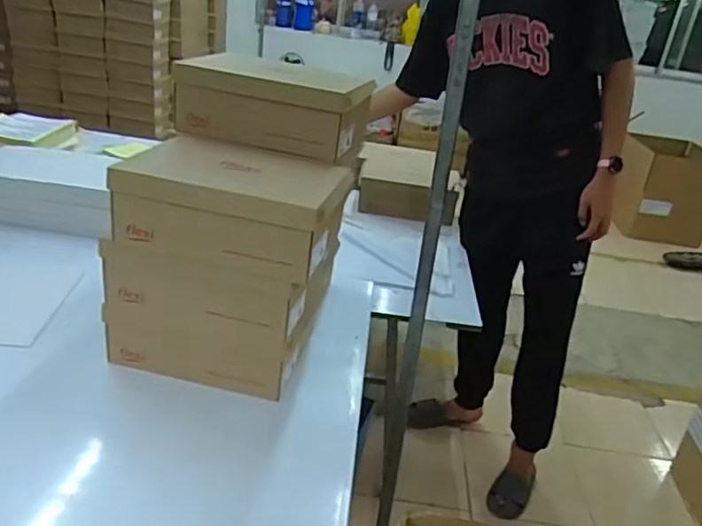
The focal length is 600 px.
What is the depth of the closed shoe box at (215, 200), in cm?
106.9
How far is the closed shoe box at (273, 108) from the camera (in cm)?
123.6
